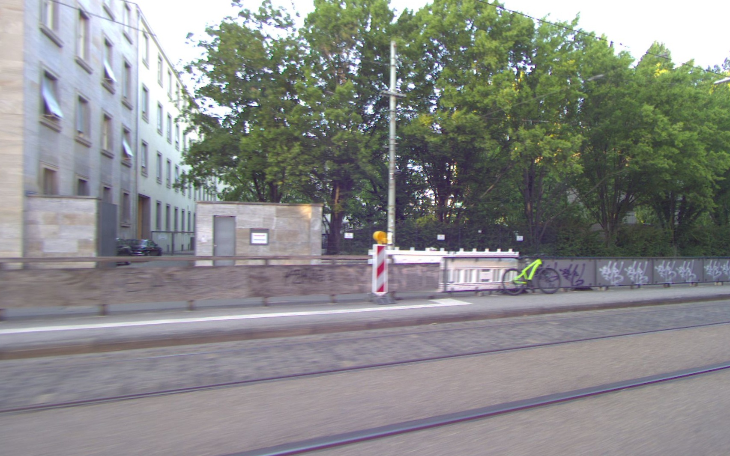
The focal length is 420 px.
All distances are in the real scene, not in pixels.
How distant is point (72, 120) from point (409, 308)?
887 inches

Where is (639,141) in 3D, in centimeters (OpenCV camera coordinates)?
(1351, -407, 2039)

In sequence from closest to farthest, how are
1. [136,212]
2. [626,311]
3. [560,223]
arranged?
[626,311] < [560,223] < [136,212]

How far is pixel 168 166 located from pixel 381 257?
1514 inches

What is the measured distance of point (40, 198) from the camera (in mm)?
18311

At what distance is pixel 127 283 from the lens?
773cm

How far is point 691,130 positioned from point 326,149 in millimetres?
19878

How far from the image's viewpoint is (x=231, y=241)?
19932 millimetres

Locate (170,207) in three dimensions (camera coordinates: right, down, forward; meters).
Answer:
(-19.36, -1.97, 42.94)

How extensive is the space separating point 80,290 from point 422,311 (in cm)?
600

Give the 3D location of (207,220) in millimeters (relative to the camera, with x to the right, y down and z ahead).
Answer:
(-7181, -327, 19632)

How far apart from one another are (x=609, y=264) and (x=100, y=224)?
67.1 ft

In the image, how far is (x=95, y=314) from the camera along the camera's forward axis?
7323 mm

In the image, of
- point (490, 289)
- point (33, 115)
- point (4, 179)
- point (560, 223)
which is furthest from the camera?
point (560, 223)

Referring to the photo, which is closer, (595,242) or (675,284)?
(675,284)

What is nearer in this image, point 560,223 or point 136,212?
point 560,223

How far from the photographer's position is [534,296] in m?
9.55

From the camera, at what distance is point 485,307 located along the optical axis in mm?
8271

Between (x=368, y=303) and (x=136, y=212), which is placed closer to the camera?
(x=368, y=303)

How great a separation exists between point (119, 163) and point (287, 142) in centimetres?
1573

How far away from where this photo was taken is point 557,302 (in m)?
9.02

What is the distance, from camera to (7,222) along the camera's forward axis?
1776 cm

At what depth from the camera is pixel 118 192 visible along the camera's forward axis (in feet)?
94.5
